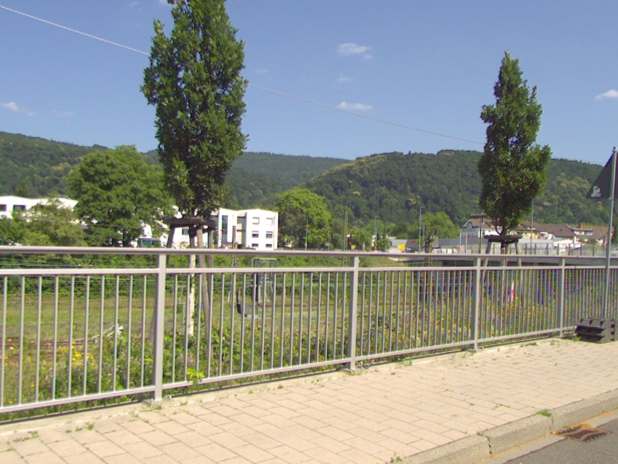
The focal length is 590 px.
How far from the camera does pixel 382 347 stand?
7.92m

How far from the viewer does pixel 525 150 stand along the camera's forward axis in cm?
1203

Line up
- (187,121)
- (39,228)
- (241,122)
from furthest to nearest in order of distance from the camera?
(39,228) → (241,122) → (187,121)

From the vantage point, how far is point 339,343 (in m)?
7.83

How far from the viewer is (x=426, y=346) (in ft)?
24.9

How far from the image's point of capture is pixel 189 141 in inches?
291

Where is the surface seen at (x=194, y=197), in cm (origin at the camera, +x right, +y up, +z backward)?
(-142, 41, -723)

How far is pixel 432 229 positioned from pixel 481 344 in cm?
3765

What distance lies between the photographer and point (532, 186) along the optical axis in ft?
38.6

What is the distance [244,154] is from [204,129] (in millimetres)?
596

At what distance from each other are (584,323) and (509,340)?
131 centimetres

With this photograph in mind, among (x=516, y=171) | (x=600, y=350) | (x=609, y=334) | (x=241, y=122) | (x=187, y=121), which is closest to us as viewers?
(x=187, y=121)

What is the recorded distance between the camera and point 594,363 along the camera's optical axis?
7.54 m

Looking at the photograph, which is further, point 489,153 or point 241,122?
point 489,153

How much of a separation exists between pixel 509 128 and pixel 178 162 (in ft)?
24.3

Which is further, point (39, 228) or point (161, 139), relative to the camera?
point (39, 228)

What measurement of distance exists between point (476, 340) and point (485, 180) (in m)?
4.73

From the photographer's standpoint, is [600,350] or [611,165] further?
[611,165]

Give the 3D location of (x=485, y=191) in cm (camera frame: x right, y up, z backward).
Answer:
(352, 77, -1220)

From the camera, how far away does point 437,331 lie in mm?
9371

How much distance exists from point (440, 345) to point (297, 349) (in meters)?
1.96

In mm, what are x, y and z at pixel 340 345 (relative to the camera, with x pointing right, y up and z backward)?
(398, -1416, -7650)

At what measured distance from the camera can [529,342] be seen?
29.6 ft
